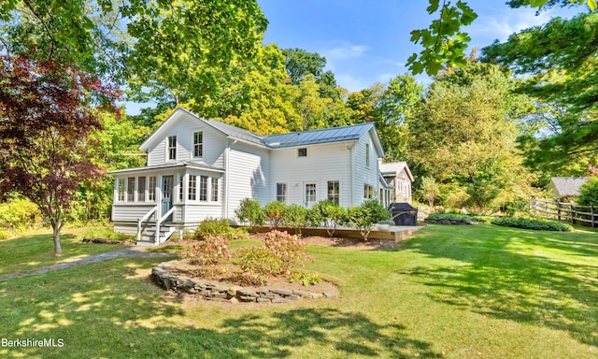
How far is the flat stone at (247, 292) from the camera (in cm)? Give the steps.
Endpoints: (236, 292), (257, 294)
Actual size ≈ 37.6 cm
Size in pixels = √((257 - 236)² + (294 - 292)²) = 21 px
Focal length ≈ 300 px
Depth = focal length · actual size / size in pixels = 300 · 37.6 / 21 = 537.1 cm
